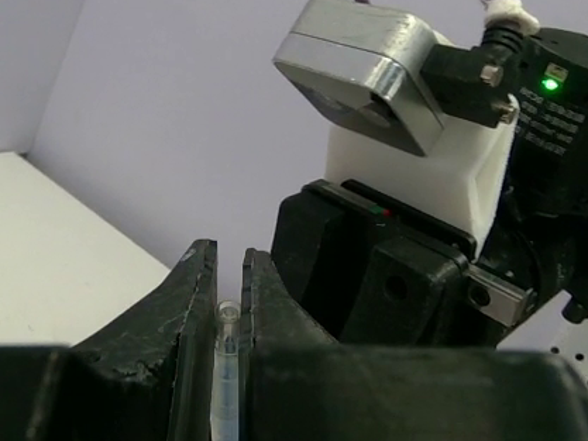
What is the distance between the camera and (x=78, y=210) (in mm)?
816

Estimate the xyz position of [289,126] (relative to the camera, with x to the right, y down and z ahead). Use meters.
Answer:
(-0.007, -0.133, 0.775)

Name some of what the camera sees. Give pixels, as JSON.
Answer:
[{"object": "pen", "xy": [224, 372]}]

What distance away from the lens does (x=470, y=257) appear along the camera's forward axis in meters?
0.157

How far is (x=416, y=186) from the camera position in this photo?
164 millimetres

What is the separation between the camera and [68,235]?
2.453 ft

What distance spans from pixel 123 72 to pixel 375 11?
77.9 cm

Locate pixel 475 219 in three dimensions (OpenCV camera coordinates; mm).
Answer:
(50, -1, 157)

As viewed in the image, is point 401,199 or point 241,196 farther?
point 241,196

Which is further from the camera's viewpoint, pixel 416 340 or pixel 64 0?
pixel 64 0

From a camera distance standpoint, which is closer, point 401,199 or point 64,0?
point 401,199

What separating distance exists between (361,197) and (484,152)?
0.130 ft

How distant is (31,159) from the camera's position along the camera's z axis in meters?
0.932

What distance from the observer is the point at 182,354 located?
78 millimetres

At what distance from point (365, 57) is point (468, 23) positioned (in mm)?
610

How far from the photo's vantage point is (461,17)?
0.678m

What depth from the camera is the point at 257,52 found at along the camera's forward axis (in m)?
0.766

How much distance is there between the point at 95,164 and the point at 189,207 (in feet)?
0.610
